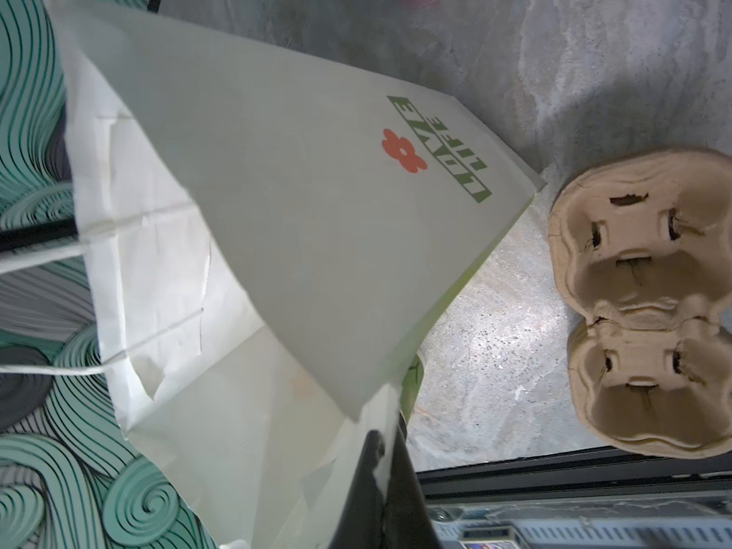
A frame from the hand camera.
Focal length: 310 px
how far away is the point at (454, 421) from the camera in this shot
About 16.3 in
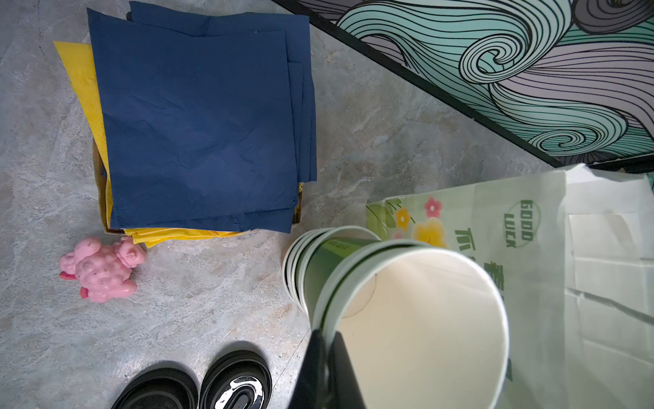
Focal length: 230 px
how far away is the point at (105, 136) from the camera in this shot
About 9.1 in
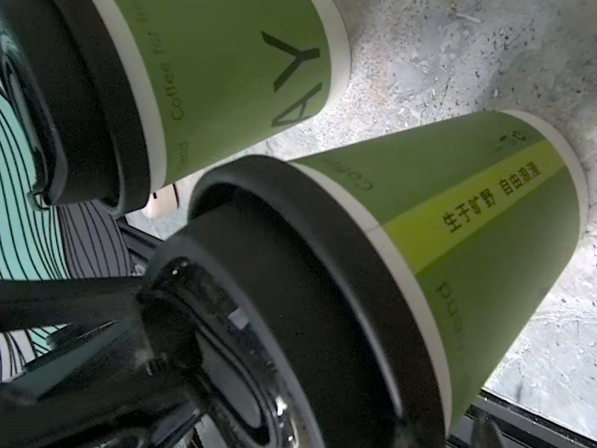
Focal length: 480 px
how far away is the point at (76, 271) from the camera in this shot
About 30.0 in
